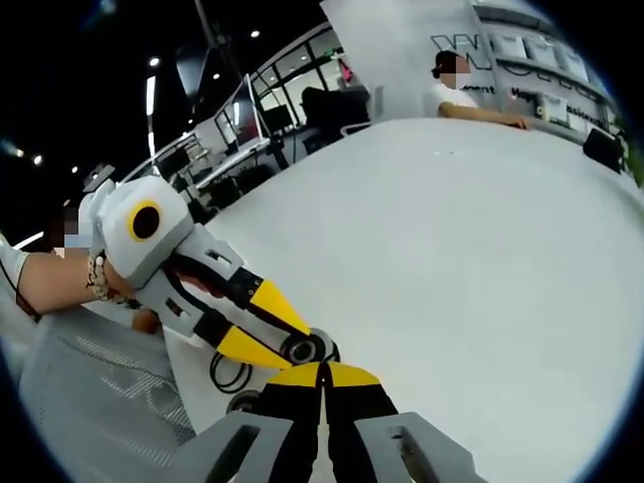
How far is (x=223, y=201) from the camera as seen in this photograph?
2.965 metres

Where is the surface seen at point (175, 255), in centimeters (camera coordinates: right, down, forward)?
(-11.4, -0.1, 13.5)

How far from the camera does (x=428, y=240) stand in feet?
0.660

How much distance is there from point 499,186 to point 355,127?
161.2 cm

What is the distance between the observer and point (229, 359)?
0.168 metres

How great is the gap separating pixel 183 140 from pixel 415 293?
205.84 inches

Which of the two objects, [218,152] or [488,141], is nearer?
[488,141]

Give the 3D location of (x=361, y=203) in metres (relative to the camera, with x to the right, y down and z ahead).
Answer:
(0.055, -0.077, 0.301)

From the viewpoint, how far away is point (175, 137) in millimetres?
3281

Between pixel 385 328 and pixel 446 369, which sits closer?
pixel 446 369

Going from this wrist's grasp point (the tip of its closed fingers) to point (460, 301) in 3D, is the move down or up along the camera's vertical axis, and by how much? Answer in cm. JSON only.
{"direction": "up", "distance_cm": 2.7}

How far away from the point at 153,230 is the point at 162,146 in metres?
5.170

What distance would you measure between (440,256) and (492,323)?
0.276 feet

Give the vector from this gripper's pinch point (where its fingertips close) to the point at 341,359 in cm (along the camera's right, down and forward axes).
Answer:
(0.9, 1.3, 1.6)

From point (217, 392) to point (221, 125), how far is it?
5235mm

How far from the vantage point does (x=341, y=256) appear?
22.8 centimetres

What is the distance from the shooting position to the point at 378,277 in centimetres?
18.9

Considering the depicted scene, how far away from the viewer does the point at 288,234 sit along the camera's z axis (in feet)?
0.992

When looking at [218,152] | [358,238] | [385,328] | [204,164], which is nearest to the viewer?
[385,328]

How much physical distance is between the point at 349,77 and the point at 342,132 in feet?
2.722

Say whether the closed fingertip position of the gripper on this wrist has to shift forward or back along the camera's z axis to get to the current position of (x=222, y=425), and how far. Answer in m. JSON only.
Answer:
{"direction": "back", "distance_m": 0.081}

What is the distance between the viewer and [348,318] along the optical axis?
167 millimetres

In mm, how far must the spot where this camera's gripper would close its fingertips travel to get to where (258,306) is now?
57

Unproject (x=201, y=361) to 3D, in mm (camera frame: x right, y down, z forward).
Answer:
(-126, 108, 174)

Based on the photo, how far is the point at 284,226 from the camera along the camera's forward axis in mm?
326

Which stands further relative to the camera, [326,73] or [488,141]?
[326,73]

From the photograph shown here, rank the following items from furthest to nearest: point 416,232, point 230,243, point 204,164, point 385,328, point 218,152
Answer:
point 218,152, point 204,164, point 230,243, point 416,232, point 385,328
